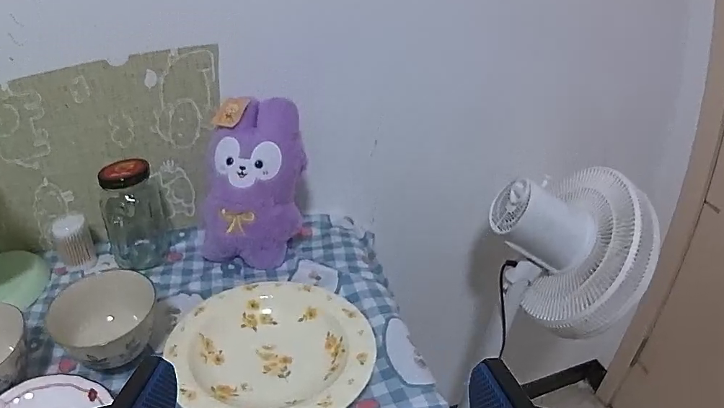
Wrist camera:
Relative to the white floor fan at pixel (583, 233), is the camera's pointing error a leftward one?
Yes.
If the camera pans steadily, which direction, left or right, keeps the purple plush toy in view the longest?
Left.
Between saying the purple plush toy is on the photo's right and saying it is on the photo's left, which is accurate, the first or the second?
The second.
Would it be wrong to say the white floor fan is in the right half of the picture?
No.
